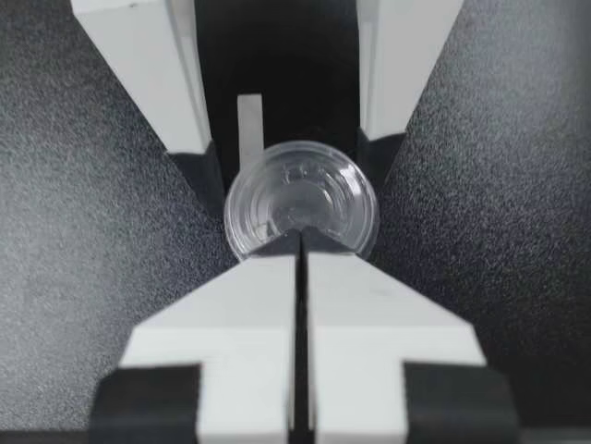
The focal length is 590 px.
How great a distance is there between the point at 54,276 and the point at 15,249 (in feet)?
0.057

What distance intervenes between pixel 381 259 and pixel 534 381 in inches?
2.43

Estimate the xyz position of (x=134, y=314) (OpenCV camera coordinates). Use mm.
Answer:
(-53, 28, 196)

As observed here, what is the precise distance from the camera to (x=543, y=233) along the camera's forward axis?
7.83 inches

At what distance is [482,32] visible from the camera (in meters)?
0.217

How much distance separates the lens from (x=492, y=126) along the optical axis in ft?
0.684

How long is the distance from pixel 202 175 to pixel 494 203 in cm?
10.1

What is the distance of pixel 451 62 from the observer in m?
0.215

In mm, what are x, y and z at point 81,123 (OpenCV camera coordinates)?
(-77, -39, 213)

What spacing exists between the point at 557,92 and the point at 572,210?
0.044m

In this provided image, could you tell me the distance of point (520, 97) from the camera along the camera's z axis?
0.691ft

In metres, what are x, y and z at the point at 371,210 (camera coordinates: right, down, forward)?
(0.021, -0.006, 0.159)

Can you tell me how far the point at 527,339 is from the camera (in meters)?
0.191

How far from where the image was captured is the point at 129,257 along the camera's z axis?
20.1 cm

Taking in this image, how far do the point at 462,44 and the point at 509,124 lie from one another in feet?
0.114

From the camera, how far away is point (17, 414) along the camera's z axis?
0.190 meters

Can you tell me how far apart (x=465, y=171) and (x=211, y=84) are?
96mm

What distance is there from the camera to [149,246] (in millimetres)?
201
